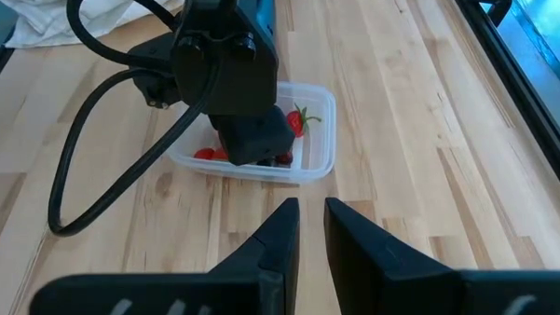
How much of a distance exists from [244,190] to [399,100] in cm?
25.1

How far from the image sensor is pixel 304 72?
17.35 inches

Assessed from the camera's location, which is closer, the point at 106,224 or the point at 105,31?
the point at 106,224

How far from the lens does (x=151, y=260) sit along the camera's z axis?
295mm

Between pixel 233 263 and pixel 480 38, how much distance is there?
23.29 inches

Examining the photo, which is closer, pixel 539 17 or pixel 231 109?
pixel 231 109

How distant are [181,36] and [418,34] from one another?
1.484ft

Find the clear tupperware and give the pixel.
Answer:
(313, 162)

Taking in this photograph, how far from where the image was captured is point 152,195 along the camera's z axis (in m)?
0.332

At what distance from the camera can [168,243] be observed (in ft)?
0.999

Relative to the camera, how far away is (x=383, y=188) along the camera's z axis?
0.346 meters

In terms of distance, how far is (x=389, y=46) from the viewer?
18.87 inches

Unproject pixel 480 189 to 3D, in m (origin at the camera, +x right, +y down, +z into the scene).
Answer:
(0.237, 0.038, 0.349)

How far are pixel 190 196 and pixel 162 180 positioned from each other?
3.9 cm

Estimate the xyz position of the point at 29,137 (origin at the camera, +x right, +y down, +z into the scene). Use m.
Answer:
(-0.303, -0.024, 0.366)

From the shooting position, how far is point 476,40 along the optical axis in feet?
1.618

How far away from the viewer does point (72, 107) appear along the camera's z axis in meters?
0.391

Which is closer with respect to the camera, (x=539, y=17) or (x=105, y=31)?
(x=105, y=31)
